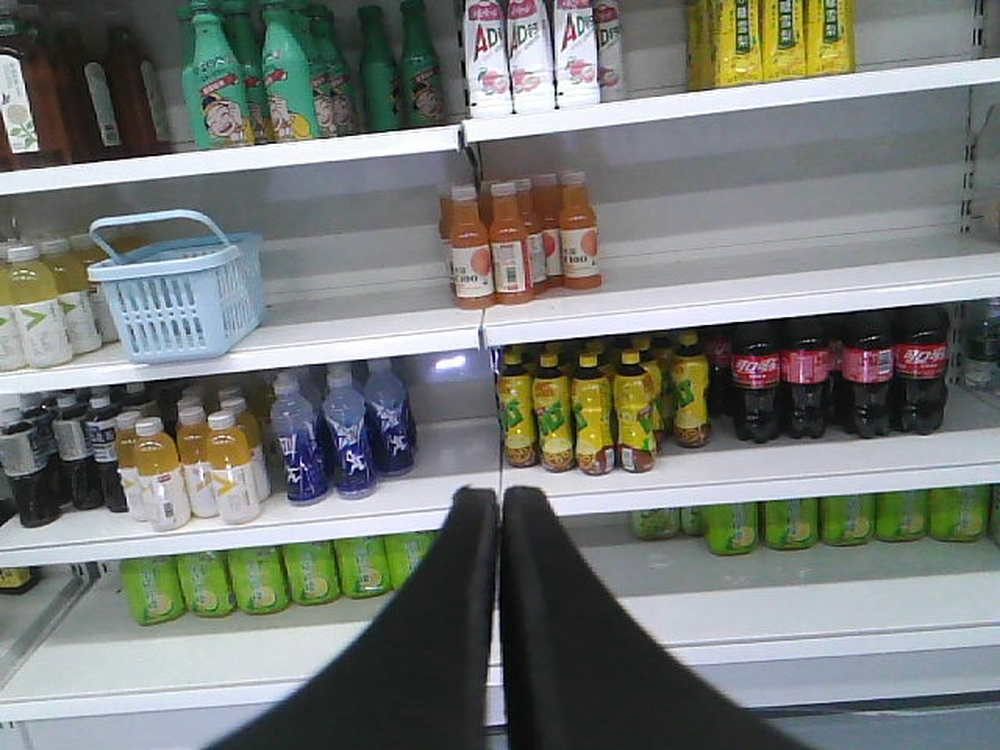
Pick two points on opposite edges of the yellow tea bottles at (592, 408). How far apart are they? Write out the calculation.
Actual size ≈ 6.6 cm
Opposite edges: (572, 411), (612, 407)
Size in the image = sqrt((612 - 572)^2 + (411 - 407)^2) = 40 px
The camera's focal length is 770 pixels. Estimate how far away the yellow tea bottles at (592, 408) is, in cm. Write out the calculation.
Depth = focal length * actual size / size in the image = 770 * 6.6 / 40 = 127.0 cm
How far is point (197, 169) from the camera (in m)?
0.97
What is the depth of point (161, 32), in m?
1.16
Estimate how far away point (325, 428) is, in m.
1.33
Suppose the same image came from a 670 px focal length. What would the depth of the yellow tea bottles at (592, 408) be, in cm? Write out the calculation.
Depth = focal length * actual size / size in the image = 670 * 6.6 / 40 = 110.5 cm
